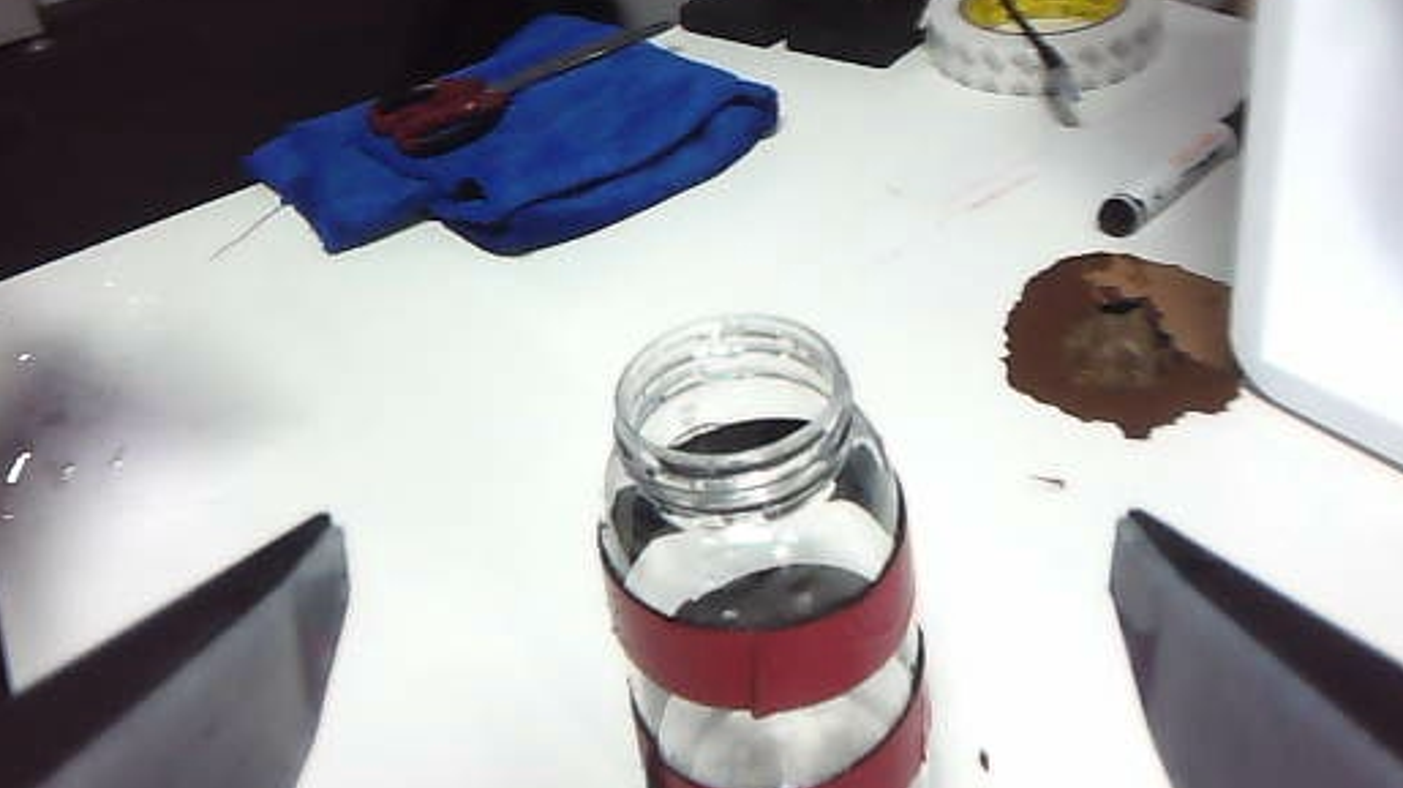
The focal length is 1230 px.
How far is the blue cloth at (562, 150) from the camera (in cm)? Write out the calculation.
Real size: about 23.7 cm
Opposite edges: (298, 208), (775, 105)
Size in the image = sqrt((775 - 298)^2 + (208 - 105)^2) = 488 px
Depth = focal length * real size / size in the image = 1230 * 23.7 / 488 = 59.7 cm
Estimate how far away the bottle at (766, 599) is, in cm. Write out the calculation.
Real size: about 5.7 cm
Opposite edges: (616, 621), (910, 579)
Size in the image = sqrt((910 - 616)^2 + (621 - 579)^2) = 297 px
Depth = focal length * real size / size in the image = 1230 * 5.7 / 297 = 23.6 cm
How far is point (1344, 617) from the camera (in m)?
0.33
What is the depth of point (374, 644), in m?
0.37
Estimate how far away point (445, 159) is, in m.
0.59
